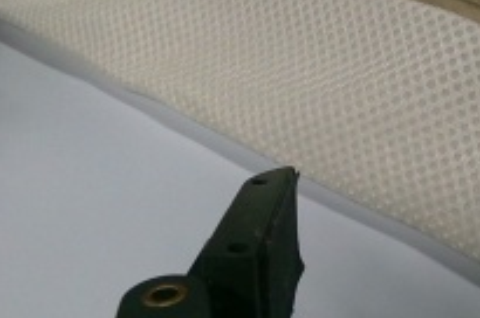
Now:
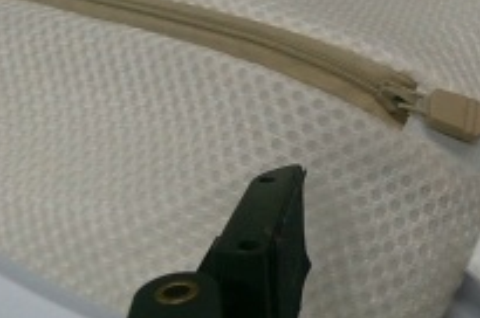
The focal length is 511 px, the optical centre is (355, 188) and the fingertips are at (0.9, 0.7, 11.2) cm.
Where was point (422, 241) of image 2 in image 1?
out of view
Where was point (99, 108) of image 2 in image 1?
[313, 38]
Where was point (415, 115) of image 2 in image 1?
out of view
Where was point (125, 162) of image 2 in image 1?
[333, 73]
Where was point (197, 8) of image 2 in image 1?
out of view
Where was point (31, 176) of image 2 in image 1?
[260, 83]
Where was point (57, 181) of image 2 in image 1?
[280, 86]
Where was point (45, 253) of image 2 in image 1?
[270, 136]
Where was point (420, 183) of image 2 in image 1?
out of view
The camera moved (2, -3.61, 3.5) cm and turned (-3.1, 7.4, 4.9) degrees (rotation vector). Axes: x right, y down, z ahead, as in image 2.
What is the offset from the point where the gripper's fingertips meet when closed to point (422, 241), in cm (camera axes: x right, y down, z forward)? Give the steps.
Match in image 1: out of view, so can't triangulate
Depth by eye ≈ 11.1 cm
Right of the camera = (x - centre x) · depth / focal length = (422 - 355) · 11.1 / 511 = 1.5 cm
Down from the camera = (y - centre y) · depth / focal length = (241 - 188) · 11.1 / 511 = 1.2 cm
Offset = (right, down, depth) - fingertips = (1.5, 1.2, 11.1) - (0.9, 0.7, 11.2) = (0.6, 0.5, -0.1) cm
Is that point where the fingertips would close? yes
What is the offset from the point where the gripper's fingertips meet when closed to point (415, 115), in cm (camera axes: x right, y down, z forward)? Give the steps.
Match in image 1: out of view, so can't triangulate
Depth by eye ≈ 12.6 cm
Right of the camera = (x - centre x) · depth / focal length = (415 - 355) · 12.6 / 511 = 1.5 cm
Down from the camera = (y - centre y) · depth / focal length = (115 - 188) · 12.6 / 511 = -1.8 cm
Offset = (right, down, depth) - fingertips = (1.5, -1.8, 12.6) - (0.9, 0.7, 11.2) = (0.6, -2.5, 1.4) cm
Is that point where the fingertips would close? no
